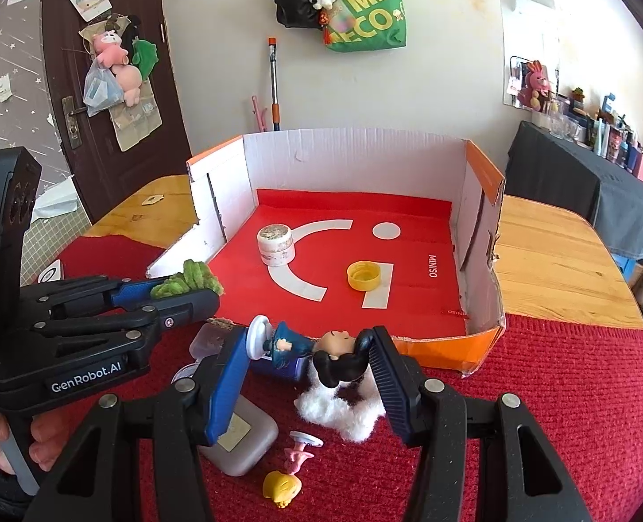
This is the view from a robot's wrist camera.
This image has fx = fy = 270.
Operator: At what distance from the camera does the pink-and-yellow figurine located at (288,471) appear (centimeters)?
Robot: 12.1
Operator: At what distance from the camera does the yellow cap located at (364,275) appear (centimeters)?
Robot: 25.0
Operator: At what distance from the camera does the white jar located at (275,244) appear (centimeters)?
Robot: 25.8
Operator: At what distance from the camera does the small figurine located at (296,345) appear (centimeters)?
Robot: 11.0
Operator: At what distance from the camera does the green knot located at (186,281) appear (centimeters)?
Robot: 15.6
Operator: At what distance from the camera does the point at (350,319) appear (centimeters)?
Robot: 21.2
